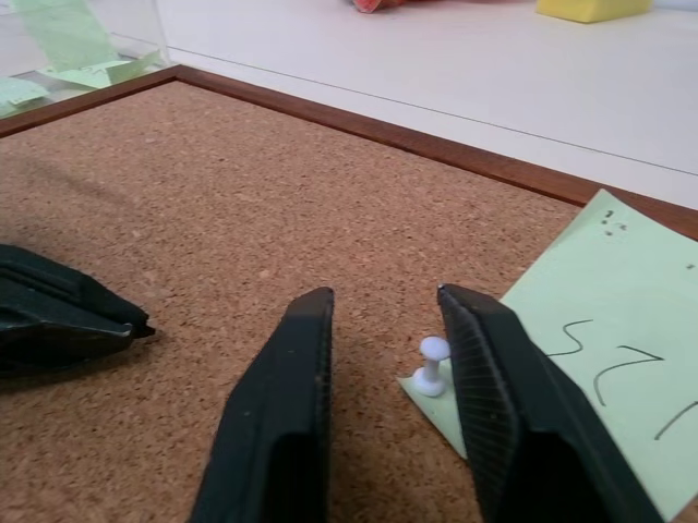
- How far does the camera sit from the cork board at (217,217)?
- 15.5 centimetres
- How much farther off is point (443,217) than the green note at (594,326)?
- 4.7 centimetres
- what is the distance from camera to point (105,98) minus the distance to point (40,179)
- 6.3 centimetres
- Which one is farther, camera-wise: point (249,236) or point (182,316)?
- point (249,236)
